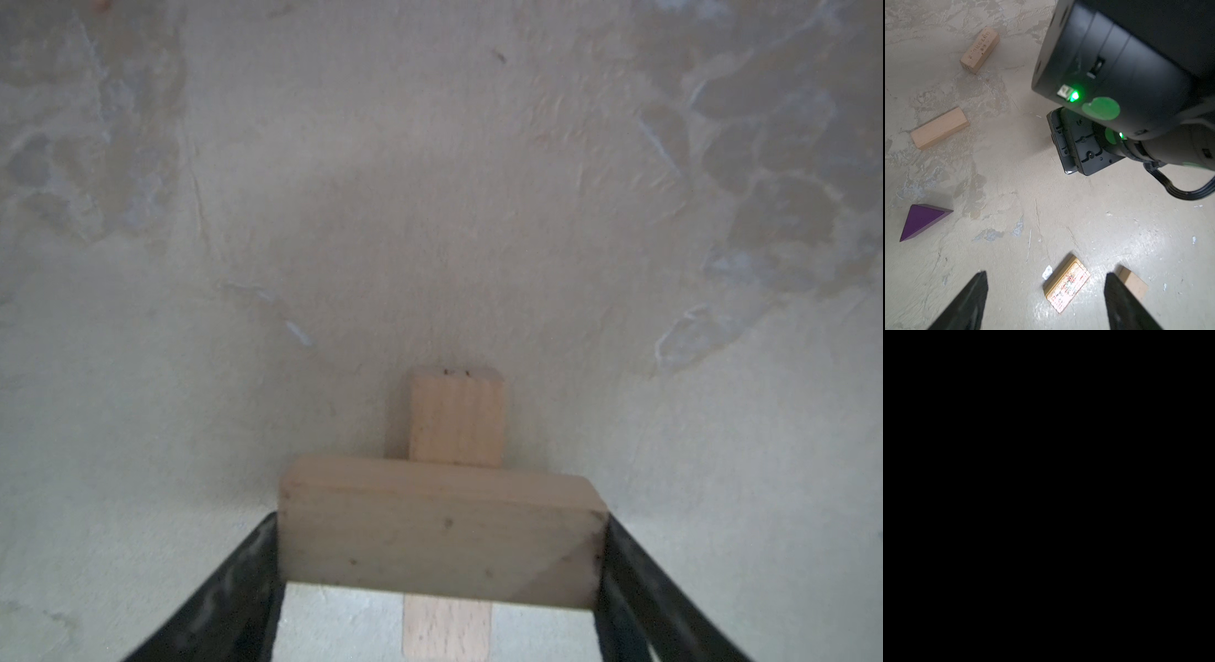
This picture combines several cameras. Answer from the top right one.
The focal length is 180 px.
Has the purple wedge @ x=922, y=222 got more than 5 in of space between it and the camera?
Yes.
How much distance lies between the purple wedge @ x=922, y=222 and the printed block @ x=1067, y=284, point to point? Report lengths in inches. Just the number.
7.6
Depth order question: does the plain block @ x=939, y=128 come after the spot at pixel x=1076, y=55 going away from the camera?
Yes.
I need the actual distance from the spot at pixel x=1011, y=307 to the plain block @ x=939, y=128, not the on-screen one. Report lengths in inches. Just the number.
9.7
